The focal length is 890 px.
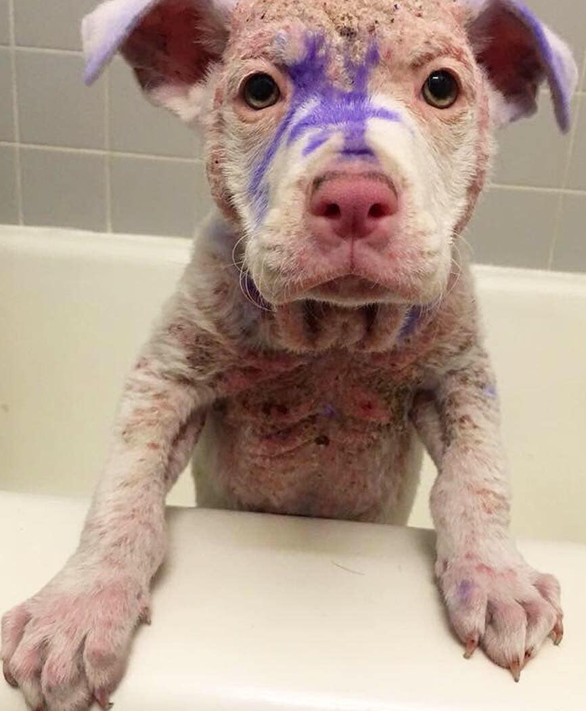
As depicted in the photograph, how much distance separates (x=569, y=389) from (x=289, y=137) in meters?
0.89

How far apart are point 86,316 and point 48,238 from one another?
14cm

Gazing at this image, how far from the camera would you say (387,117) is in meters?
0.61

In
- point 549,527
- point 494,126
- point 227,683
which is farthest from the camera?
point 549,527

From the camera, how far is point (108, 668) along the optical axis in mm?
553

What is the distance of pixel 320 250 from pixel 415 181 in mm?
82

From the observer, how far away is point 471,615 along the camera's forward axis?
1.98 ft

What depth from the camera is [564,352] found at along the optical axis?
137 cm

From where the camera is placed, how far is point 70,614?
1.96 ft

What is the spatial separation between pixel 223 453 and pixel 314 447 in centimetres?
9

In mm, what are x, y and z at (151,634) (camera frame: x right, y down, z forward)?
(-94, 186, 598)

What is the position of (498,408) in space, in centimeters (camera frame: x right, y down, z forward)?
(19, 5, 80)

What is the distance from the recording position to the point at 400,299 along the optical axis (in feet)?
1.96

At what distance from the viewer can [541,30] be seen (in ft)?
2.36

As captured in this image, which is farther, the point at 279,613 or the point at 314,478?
the point at 314,478

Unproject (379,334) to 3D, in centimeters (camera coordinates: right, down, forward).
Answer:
(7, -2, 71)

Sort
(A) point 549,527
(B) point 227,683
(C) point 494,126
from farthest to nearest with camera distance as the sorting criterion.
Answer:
(A) point 549,527
(C) point 494,126
(B) point 227,683

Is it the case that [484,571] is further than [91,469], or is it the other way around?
[91,469]

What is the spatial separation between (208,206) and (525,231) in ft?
1.68

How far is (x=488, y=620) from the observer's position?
606 mm

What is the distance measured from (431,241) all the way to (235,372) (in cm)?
27

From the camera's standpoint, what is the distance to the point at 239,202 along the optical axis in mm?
684

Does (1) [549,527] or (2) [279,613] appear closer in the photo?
(2) [279,613]
